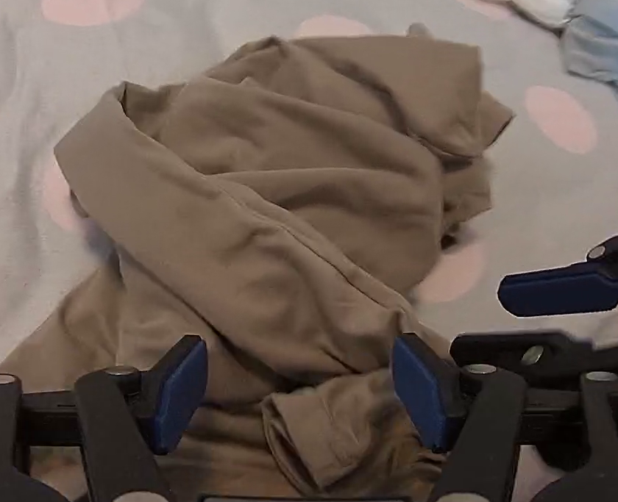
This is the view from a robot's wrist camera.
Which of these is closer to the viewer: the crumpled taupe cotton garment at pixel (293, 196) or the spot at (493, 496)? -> the spot at (493, 496)
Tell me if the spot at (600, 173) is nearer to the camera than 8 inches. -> no
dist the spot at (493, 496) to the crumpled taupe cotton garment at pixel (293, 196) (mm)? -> 170 millimetres
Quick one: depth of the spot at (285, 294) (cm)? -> 19.8 centimetres
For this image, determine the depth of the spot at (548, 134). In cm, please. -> 38.7 centimetres
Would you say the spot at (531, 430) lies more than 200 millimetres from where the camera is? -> no
